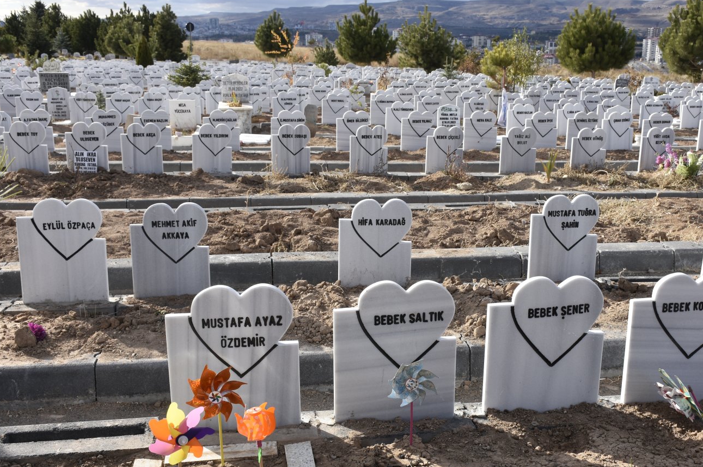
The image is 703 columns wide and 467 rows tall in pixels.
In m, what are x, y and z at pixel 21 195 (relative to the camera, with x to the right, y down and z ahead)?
(-4.57, -0.53, 10.00)

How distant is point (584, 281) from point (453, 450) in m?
1.21

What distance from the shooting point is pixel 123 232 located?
8.10 m

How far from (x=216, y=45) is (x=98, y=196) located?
199ft

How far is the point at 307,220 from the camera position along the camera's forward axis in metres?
8.43

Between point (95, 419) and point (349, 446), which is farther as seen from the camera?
point (95, 419)

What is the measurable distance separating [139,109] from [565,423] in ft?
47.9

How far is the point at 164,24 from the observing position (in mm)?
42740

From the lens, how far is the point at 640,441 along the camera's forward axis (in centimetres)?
369

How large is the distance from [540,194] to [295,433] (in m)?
7.30

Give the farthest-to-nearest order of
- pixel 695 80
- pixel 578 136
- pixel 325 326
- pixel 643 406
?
pixel 695 80, pixel 578 136, pixel 325 326, pixel 643 406

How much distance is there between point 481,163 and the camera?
12.7 m

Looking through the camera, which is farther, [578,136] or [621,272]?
[578,136]

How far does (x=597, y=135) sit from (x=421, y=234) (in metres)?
5.27

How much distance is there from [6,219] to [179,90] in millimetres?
13510

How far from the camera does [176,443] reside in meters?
3.04

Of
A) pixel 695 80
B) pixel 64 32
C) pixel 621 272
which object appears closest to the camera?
pixel 621 272

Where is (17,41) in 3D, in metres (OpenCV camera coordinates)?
(-22.64, -13.05, 49.23)

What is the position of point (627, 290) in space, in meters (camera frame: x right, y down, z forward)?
(2.49, 0.52, 6.26)

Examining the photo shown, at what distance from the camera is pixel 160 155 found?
11.4m

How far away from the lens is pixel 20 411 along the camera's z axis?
189 inches

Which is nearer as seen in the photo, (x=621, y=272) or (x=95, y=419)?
(x=95, y=419)

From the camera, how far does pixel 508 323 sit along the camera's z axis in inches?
155
